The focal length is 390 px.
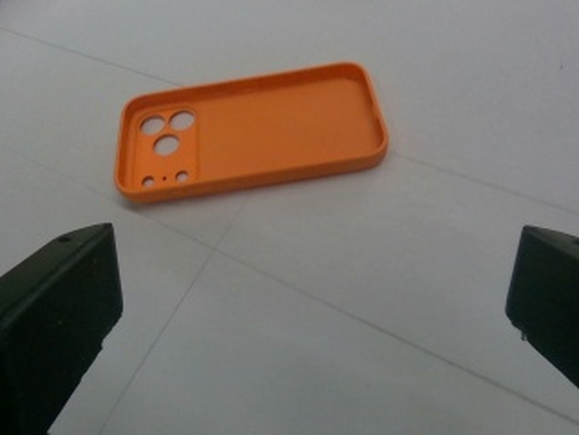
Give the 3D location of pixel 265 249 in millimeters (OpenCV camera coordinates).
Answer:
(-13, 16, 203)

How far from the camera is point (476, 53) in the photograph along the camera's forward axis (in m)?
0.251

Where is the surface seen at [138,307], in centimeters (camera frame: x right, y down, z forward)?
(-7.6, 4.5, 19.6)

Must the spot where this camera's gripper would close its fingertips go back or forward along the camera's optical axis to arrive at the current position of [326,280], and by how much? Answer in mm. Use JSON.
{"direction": "forward", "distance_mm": 79}

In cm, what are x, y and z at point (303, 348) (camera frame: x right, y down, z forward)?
(0.6, 5.9, 17.8)

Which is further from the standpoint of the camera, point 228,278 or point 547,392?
point 228,278

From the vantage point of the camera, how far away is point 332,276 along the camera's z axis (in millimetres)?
192

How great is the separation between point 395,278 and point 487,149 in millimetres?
91

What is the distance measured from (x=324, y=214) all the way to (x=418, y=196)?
5.0 cm

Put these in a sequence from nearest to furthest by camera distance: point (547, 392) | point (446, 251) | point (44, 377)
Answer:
1. point (44, 377)
2. point (547, 392)
3. point (446, 251)

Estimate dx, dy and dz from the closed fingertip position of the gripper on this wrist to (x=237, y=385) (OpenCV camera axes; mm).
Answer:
(-28, 68, 61)

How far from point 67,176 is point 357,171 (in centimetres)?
17.8

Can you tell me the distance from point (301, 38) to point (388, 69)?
6.7 cm

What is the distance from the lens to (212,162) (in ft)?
0.757

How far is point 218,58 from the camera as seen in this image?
0.276 metres

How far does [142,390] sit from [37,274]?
0.434 feet

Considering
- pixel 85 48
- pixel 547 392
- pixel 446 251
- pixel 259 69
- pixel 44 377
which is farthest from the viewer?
pixel 85 48

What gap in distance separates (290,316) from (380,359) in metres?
0.044

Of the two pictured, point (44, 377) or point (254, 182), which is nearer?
point (44, 377)

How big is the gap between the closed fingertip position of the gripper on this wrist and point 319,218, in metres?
0.096

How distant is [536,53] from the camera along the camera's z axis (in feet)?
0.803

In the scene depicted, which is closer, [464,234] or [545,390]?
[545,390]

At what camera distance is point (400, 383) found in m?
0.167

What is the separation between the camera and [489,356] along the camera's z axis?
0.552 ft

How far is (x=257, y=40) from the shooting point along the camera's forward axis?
0.280 m

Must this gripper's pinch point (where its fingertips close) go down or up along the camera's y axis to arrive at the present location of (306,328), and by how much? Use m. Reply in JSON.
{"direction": "down", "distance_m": 0.045}

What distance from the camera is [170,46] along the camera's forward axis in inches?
11.37
